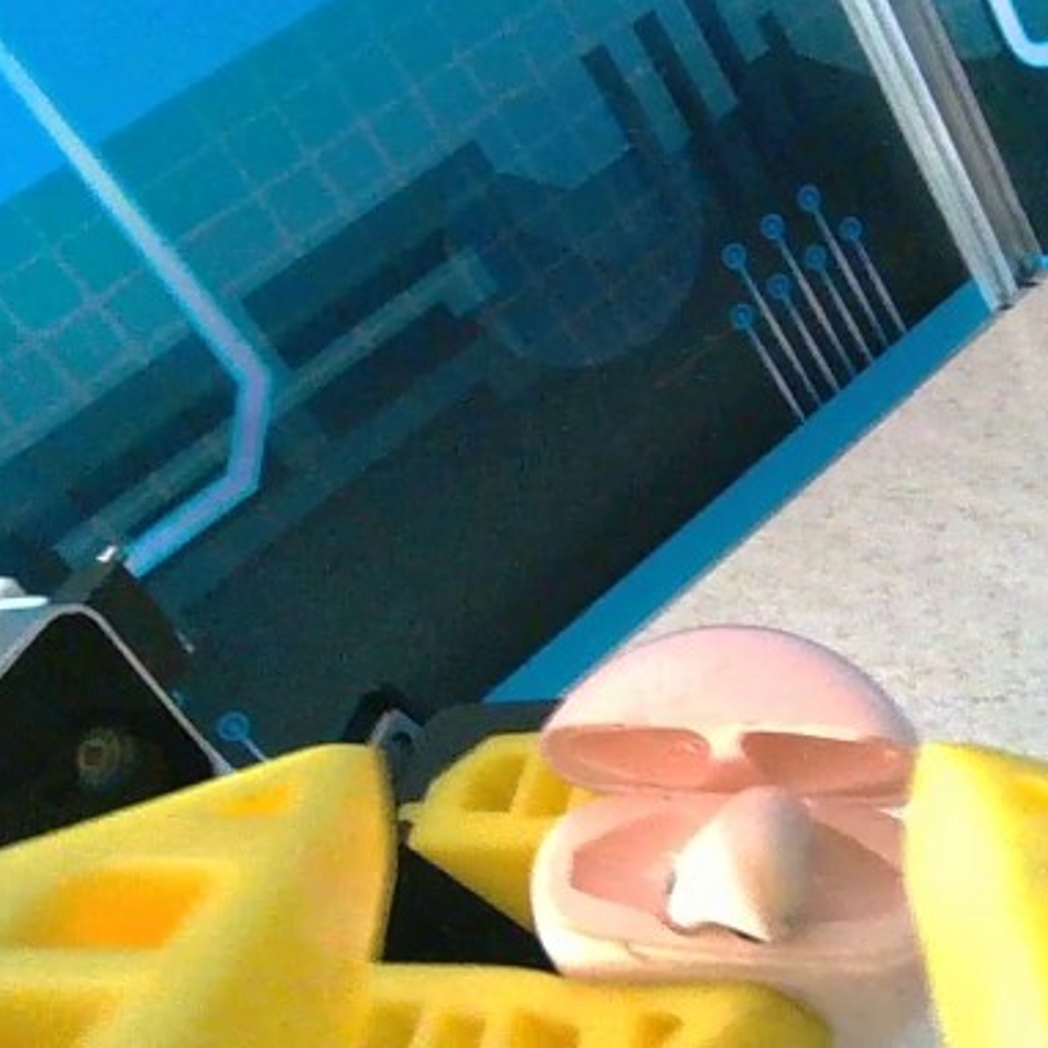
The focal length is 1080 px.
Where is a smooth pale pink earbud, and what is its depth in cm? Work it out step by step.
Position in the image: (742, 876)
Endpoints: (733, 929), (754, 788)
Size in pixels = √((754 - 733)² + (929 - 788)²) = 143 px
Real size ≈ 1.5 cm
Depth = focal length × real size / size in pixels = 1080 × 1.5 / 143 = 11.3 cm
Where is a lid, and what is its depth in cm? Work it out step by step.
Position in the image: (703, 706)
Endpoints: (562, 703), (908, 720)
Size in pixels = √((908 - 562)² + (720 - 703)²) = 346 px
Real size ≈ 4.1 cm
Depth = focal length × real size / size in pixels = 1080 × 4.1 / 346 = 12.8 cm
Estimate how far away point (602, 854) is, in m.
0.129
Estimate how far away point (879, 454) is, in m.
0.699
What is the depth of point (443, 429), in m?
0.690
